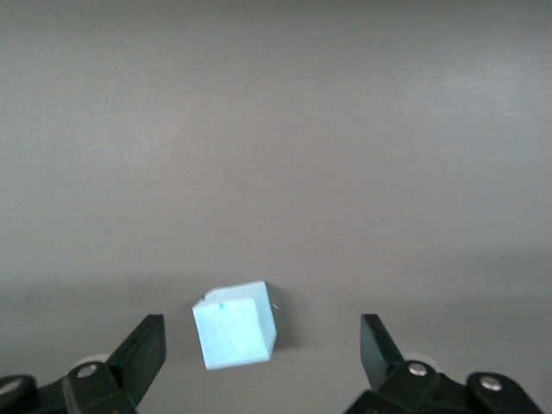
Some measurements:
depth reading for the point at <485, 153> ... 334mm.
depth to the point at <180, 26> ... 352mm.
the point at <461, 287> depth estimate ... 346mm.
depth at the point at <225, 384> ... 377mm.
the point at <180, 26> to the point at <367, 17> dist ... 195mm.
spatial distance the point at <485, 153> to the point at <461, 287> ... 140mm.
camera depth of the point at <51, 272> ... 384mm.
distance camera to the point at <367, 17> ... 335mm.
